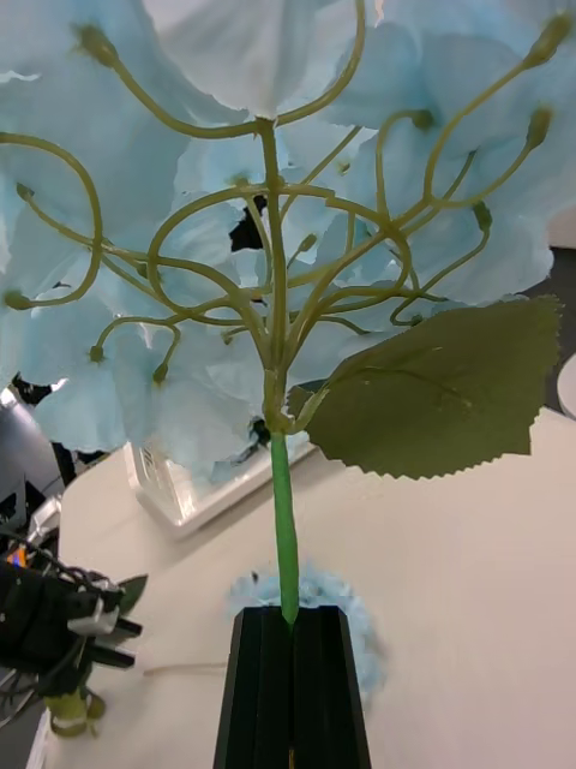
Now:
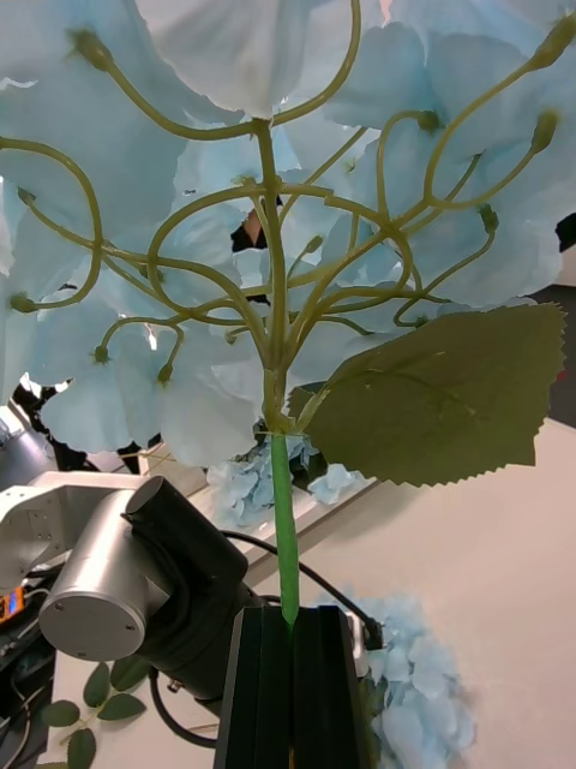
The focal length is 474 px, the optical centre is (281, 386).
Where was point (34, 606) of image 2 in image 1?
[36, 565]
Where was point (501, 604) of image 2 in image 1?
[417, 539]
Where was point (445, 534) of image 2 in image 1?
[381, 484]
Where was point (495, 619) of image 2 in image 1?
[411, 550]
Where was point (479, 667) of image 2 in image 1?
[394, 586]
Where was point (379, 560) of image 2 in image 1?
[326, 507]
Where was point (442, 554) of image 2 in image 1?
[376, 500]
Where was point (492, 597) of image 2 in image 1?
[411, 533]
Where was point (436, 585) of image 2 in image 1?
[369, 526]
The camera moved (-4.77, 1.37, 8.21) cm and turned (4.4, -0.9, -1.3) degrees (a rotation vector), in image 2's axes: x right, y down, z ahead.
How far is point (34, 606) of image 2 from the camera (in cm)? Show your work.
In image 1: (36, 565)
Lens distortion: small
Without the rotation = (36, 565) rotated by (-4.4, 0.9, 1.3) degrees = (33, 600)
Shift in y = 600 - 606 = -6 px, too small to triangulate
Depth ≈ 174.8 cm
